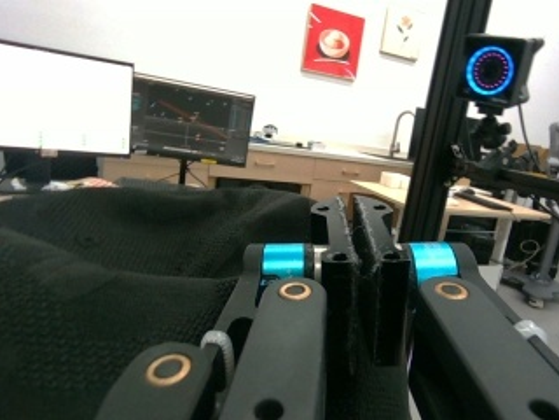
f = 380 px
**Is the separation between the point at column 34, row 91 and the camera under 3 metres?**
yep

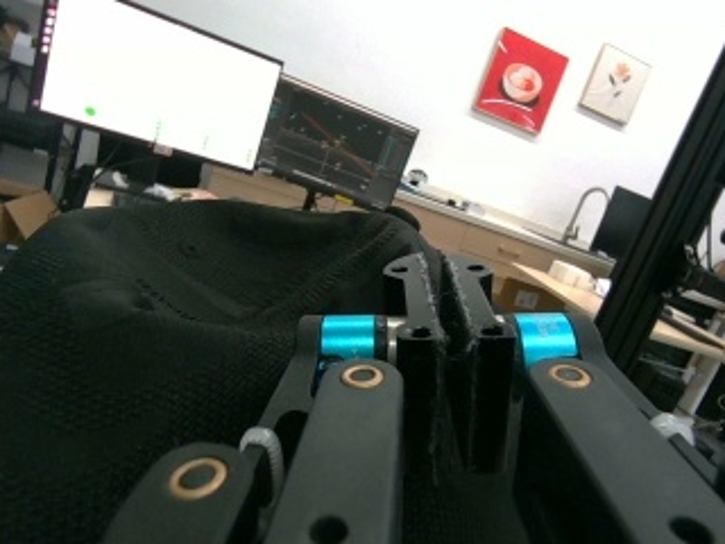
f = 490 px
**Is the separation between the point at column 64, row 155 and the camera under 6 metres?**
yep

